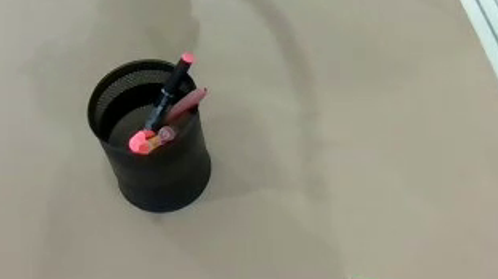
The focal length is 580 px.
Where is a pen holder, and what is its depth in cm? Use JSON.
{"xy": [162, 180], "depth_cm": 43.5}
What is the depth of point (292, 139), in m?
0.500
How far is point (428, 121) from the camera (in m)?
0.489
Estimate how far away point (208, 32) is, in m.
0.577
